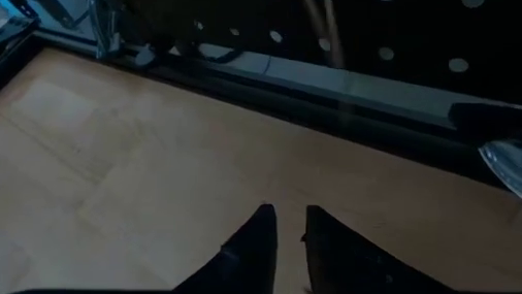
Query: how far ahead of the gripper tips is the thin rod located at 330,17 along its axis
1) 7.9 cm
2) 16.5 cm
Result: 1
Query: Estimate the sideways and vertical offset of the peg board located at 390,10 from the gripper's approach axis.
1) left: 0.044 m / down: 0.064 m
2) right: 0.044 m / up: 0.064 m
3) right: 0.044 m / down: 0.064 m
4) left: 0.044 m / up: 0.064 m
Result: 2
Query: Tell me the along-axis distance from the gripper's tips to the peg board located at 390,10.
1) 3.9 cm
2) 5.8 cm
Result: 2
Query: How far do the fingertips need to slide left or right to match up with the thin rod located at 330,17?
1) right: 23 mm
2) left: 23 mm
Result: 1
